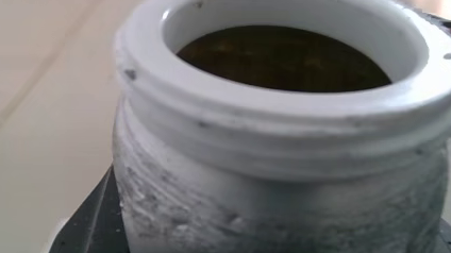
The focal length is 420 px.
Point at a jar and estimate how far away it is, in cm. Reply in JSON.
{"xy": [247, 203], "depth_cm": 5.2}
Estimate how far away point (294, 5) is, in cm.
6.5
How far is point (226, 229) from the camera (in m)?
0.053
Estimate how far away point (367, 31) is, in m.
0.063
